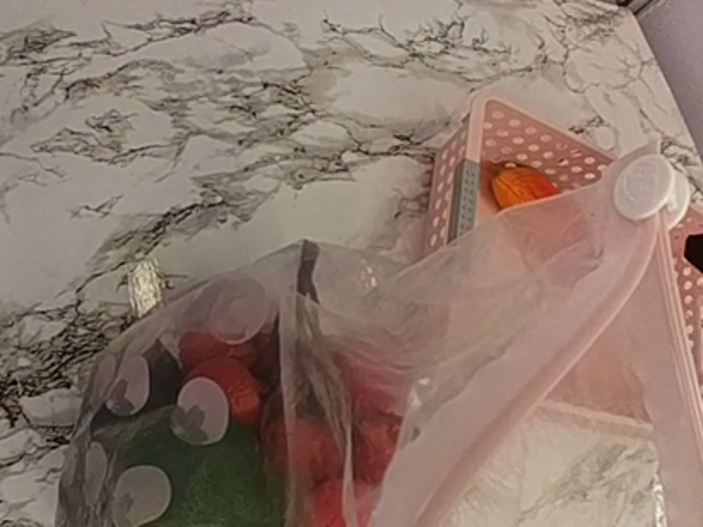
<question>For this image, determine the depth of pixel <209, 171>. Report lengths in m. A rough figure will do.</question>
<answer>about 0.39 m</answer>
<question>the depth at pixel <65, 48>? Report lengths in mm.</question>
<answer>about 374 mm</answer>
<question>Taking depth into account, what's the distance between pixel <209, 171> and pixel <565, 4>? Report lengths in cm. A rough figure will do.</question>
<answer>about 48 cm</answer>
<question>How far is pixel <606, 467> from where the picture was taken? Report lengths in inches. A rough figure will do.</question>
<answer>about 17 in</answer>
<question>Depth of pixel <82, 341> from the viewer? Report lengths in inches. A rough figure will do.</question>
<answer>about 13 in</answer>
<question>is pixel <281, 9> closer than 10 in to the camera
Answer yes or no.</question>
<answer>no</answer>
